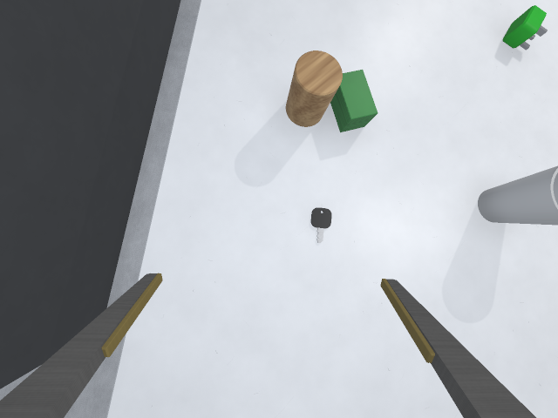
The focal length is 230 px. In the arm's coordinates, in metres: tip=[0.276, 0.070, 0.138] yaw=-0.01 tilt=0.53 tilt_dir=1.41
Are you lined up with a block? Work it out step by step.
Block: pixel (353, 102)
Spot straight below the gripper: (260, 253)
Offset right in the image ~ 0.105 m
Offset up in the image ~ 0.187 m
Image right, in the arm's axes = (cos(yaw), sin(yaw)) = (cos(-0.01), sin(-0.01)) = (1.000, -0.010)
Image up, in the arm's axes = (-sin(yaw), cos(yaw)) = (0.010, 1.000)
Move = offset right * image right + offset up * image up = 0.105 * (1.000, -0.010) + 0.187 * (0.010, 1.000) = (0.107, 0.186) m
Goal = tip + move = (0.276, 0.070) + (0.107, 0.186) = (0.383, 0.256) m
Distance to move = sqrt(0.107**2 + 0.186**2) = 0.215 m
Lined up (within 0.02 m)? 0.215 >= 0.02, so no
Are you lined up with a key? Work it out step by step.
Key: pixel (321, 221)
Spot straight below the gripper: (260, 253)
Offset right in the image ~ 0.076 m
Offset up in the image ~ 0.042 m
Image right, in the arm's axes = (cos(yaw), sin(yaw)) = (cos(-0.01), sin(-0.01)) = (1.000, -0.010)
Image up, in the arm's axes = (-sin(yaw), cos(yaw)) = (0.010, 1.000)
Move = offset right * image right + offset up * image up = 0.076 * (1.000, -0.010) + 0.042 * (0.010, 1.000) = (0.076, 0.041) m
Goal = tip + move = (0.276, 0.070) + (0.076, 0.041) = (0.352, 0.111) m
Distance to move = sqrt(0.076**2 + 0.041**2) = 0.086 m
Lined up (within 0.02 m)? 0.086 >= 0.02, so no
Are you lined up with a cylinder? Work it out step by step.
Cylinder: pixel (312, 87)
Spot straight below the gripper: (260, 253)
Offset right in the image ~ 0.045 m
Offset up in the image ~ 0.175 m
Image right, in the arm's axes = (cos(yaw), sin(yaw)) = (cos(-0.01), sin(-0.01)) = (1.000, -0.010)
Image up, in the arm's axes = (-sin(yaw), cos(yaw)) = (0.010, 1.000)
Move = offset right * image right + offset up * image up = 0.045 * (1.000, -0.010) + 0.175 * (0.010, 1.000) = (0.047, 0.175) m
Goal = tip + move = (0.276, 0.070) + (0.047, 0.175) = (0.323, 0.245) m
Distance to move = sqrt(0.047**2 + 0.175**2) = 0.181 m
Lined up (within 0.02 m)? 0.181 >= 0.02, so no
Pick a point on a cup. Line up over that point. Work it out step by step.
Cup: pixel (523, 200)
Spot straight below the gripper: (260, 253)
Offset right in the image ~ 0.295 m
Offset up in the image ~ 0.070 m
Image right, in the arm's axes = (cos(yaw), sin(yaw)) = (cos(-0.01), sin(-0.01)) = (1.000, -0.010)
Image up, in the arm's axes = (-sin(yaw), cos(yaw)) = (0.010, 1.000)
Move = offset right * image right + offset up * image up = 0.295 * (1.000, -0.010) + 0.070 * (0.010, 1.000) = (0.296, 0.067) m
Goal = tip + move = (0.276, 0.070) + (0.296, 0.067) = (0.572, 0.137) m
Distance to move = sqrt(0.296**2 + 0.067**2) = 0.303 m
Lined up before moving (within 0.02 m)? 0.303 >= 0.02, so no
